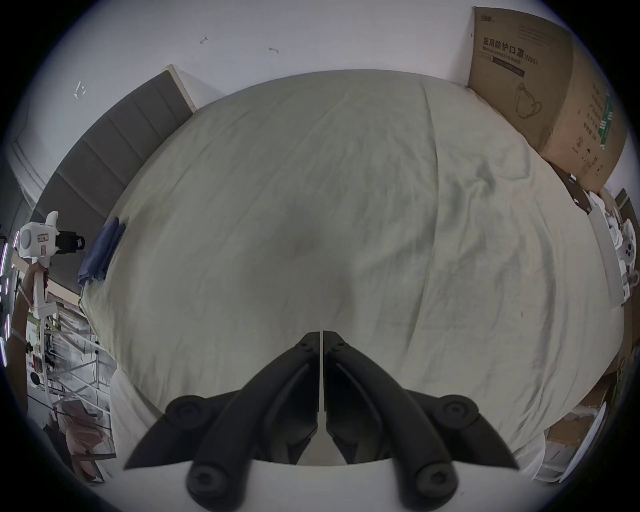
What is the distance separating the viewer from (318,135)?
291 millimetres

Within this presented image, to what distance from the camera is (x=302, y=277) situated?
0.605ft

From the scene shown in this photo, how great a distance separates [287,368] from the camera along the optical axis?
0.070 m

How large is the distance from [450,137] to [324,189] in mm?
276

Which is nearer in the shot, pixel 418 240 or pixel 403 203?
pixel 418 240

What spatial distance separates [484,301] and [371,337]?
125 mm

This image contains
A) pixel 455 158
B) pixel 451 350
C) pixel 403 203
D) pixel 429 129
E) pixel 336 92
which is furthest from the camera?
pixel 336 92

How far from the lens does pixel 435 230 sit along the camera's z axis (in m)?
0.181

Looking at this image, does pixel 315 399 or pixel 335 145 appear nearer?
pixel 315 399

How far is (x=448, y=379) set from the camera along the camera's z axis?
0.119 meters

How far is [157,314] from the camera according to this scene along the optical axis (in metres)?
0.194

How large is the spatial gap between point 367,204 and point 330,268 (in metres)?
0.087

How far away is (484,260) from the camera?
157mm

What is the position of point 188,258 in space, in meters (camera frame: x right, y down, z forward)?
(-0.181, 0.002, 0.222)

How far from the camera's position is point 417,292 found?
15.8 cm

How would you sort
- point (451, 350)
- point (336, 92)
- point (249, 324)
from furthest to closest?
point (336, 92) > point (249, 324) > point (451, 350)

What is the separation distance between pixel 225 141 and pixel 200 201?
20.2 centimetres

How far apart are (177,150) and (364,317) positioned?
0.698m

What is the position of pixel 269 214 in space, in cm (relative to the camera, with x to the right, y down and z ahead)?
(-6.3, -5.2, 22.7)

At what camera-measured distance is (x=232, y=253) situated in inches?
8.32

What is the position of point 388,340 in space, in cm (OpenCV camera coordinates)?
(5.9, 7.2, 14.6)

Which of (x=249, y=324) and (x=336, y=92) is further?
(x=336, y=92)

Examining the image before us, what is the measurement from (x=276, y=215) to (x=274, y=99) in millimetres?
504
